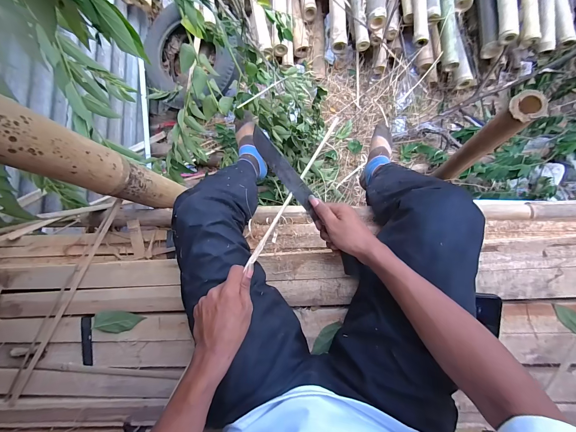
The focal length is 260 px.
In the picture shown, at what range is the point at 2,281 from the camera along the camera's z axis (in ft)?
1.932

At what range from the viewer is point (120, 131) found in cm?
127.2

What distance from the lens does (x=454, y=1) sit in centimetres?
113.1

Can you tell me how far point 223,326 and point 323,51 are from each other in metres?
1.446

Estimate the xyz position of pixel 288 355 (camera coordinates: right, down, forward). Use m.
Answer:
(0.000, 0.221, 0.418)

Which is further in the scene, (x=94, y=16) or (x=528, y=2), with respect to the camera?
(x=528, y=2)

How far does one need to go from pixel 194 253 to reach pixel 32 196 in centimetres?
81.6

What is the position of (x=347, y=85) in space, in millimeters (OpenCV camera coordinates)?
(300, -659, 1332)

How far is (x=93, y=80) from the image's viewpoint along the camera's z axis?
0.539 metres

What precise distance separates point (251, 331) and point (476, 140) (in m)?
0.486

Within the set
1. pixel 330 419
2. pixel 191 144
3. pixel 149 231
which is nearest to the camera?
pixel 330 419

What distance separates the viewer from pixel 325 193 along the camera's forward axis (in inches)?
46.21

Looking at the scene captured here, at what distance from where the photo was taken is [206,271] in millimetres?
428

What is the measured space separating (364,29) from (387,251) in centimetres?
116.4

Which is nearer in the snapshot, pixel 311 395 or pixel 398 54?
pixel 311 395

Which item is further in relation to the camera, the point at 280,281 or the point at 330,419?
the point at 280,281

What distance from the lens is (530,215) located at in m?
0.594

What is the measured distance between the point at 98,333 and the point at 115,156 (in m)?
0.370

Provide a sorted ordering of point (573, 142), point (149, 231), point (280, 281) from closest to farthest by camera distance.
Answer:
point (280, 281) < point (149, 231) < point (573, 142)

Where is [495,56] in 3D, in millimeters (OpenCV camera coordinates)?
(914, -702, 1157)

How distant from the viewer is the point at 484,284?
0.456m

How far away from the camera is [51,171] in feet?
1.231

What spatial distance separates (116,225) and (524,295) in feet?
2.717
